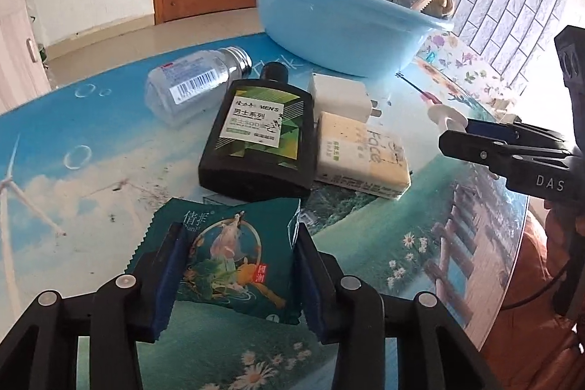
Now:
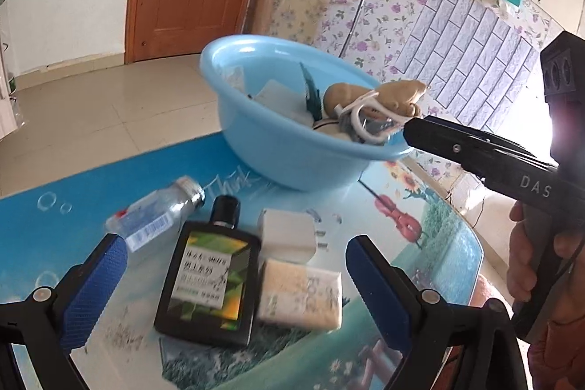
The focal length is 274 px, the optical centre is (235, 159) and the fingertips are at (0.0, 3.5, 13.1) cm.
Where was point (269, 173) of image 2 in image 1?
[313, 57]
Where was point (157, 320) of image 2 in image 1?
[203, 163]
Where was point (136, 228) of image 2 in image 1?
[181, 80]
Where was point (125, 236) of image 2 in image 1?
[169, 86]
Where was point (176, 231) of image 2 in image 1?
[222, 90]
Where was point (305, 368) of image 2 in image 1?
[376, 240]
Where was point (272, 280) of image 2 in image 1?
[330, 128]
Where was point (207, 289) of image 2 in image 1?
[260, 131]
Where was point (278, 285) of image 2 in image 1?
[337, 132]
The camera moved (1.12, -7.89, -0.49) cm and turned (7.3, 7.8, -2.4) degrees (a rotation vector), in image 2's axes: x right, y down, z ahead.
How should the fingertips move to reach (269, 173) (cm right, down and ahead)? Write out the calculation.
Same point in image 1: (313, 57)
Lens distortion: too large to triangulate
Depth by eye ≈ 26.5 cm
Right of the camera = (x - centre x) × depth / focal length = (269 - 235) × 26.5 / 274 = 3.3 cm
Down from the camera = (y - centre y) × depth / focal length = (173 - 159) × 26.5 / 274 = 1.4 cm
From the fingertips = (right, down, depth) - fingertips = (3.3, 1.4, 26.5) - (0.0, 3.5, 13.1) = (3.3, -2.1, 13.4) cm
Between the fingers? no
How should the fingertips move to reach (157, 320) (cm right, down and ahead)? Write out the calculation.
Same point in image 1: (203, 163)
Lens distortion: too large to triangulate
Depth by eye ≈ 13.8 cm
Right of the camera ≈ -4.6 cm
Down from the camera ≈ 9.6 cm
From the fingertips = (right, down, depth) - fingertips = (-4.6, 9.6, 13.8) - (0.0, 3.5, 13.1) = (-4.6, 6.1, 0.7) cm
Between the fingers? no
